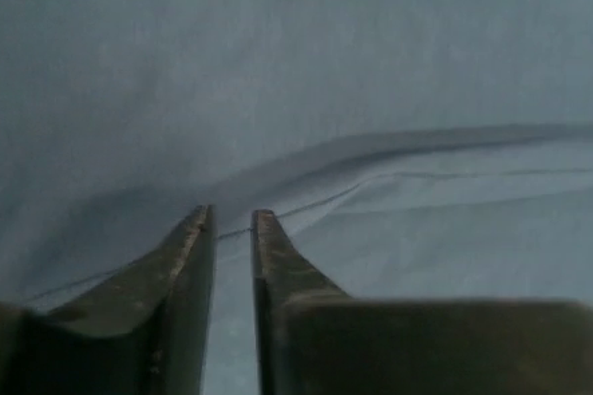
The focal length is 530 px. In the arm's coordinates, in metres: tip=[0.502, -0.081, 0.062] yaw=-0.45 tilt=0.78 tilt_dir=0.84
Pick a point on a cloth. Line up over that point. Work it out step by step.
Cloth: at (450, 93)
Going straight down, the gripper lands at: (207, 193)
Gap right in the image ≈ 0.094 m
Gap up in the image ≈ 0.035 m
Image right, in the arm's axes = (cos(yaw), sin(yaw)) = (cos(-0.45), sin(-0.45)) = (0.900, -0.435)
Image up, in the arm's axes = (-sin(yaw), cos(yaw)) = (0.435, 0.900)
Move = gap right × image right + gap up × image up = 0.094 × (0.900, -0.435) + 0.035 × (0.435, 0.900) = (0.100, -0.009) m
Goal = tip + move = (0.502, -0.081) + (0.100, -0.009) = (0.602, -0.090) m
Length of the move = √(0.100² + (-0.009)²) = 0.100 m
Already lined up (within 0.02 m)? 0.100 ≥ 0.02, so no
